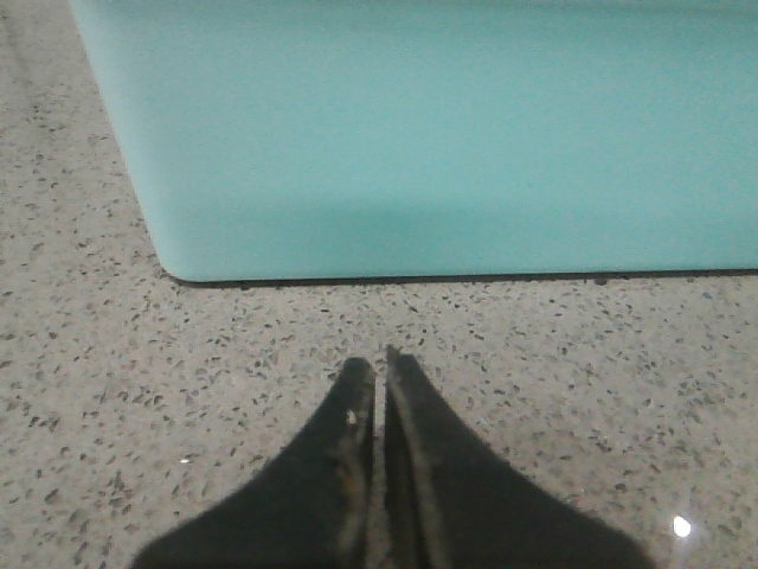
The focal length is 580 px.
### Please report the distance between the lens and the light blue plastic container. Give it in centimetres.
13.9

